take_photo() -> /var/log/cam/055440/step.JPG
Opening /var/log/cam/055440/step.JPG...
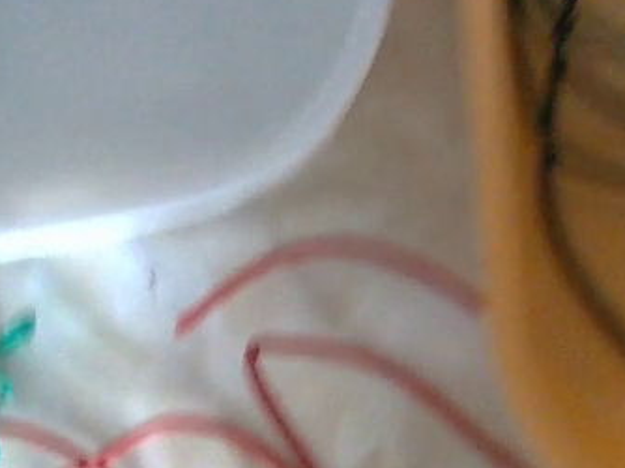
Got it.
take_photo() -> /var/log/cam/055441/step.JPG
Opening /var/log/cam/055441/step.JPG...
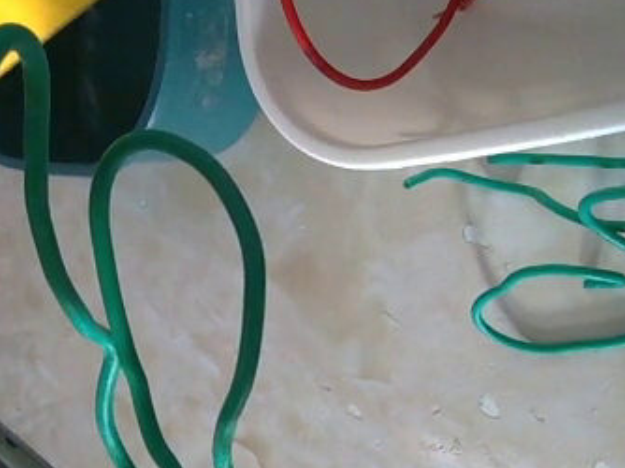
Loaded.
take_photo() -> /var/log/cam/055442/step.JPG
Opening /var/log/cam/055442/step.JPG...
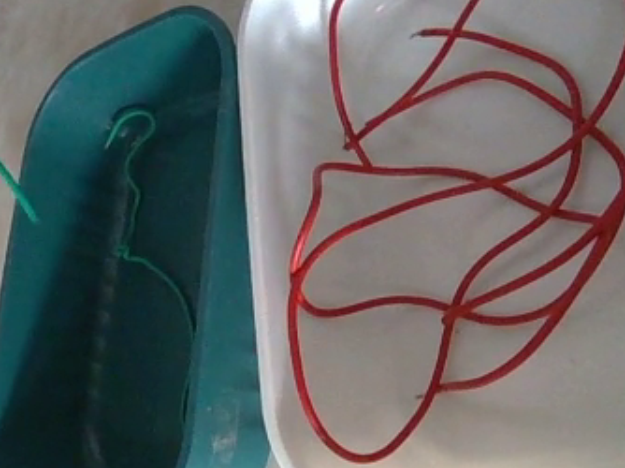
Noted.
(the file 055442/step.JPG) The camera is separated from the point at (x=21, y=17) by 608 millimetres.
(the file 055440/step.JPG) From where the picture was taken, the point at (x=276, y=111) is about 205 millimetres away.
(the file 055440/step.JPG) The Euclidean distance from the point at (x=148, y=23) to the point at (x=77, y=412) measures 117 millimetres.
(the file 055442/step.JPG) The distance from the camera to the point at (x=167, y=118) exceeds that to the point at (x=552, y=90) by 136 millimetres.
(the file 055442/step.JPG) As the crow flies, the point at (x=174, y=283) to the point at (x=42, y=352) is 86 millimetres.
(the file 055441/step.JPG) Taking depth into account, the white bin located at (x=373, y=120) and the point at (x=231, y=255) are 117 millimetres apart.
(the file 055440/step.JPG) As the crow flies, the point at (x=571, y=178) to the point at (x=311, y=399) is 88 millimetres.
